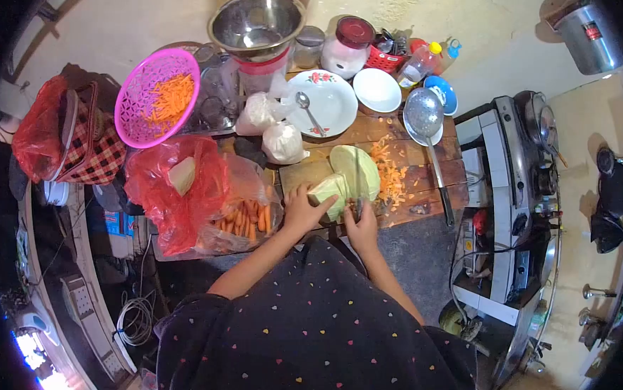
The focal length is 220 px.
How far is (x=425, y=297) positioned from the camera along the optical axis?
143.7cm

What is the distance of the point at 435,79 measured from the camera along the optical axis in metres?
0.620

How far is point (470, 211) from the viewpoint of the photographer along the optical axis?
4.627 ft

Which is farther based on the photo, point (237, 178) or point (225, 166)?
point (237, 178)

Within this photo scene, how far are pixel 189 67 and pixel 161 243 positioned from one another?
1.473 feet

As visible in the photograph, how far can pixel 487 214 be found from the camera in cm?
127.5

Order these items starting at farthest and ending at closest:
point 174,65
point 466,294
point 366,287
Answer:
1. point 466,294
2. point 174,65
3. point 366,287

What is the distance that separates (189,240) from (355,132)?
54.3 cm

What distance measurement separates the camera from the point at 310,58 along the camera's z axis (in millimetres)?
573

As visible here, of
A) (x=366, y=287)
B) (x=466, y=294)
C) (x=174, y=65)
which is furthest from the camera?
(x=466, y=294)

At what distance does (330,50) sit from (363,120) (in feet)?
0.775

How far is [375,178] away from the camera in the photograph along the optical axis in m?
0.515

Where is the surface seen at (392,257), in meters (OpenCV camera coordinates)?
(0.560, 0.435, 1.399)

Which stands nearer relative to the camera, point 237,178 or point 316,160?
point 237,178

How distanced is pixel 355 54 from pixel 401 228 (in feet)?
3.912

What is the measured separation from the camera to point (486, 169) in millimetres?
1211

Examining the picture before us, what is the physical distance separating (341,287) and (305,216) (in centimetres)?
18.6

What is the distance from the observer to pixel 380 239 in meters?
1.386

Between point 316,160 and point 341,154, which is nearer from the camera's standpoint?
point 341,154

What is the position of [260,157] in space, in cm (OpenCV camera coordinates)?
(-13.3, -9.7, 54.7)

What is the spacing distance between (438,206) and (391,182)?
0.689 ft

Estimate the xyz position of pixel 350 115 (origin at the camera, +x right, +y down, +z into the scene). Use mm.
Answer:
(108, -218, 566)

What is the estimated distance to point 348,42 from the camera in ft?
1.480
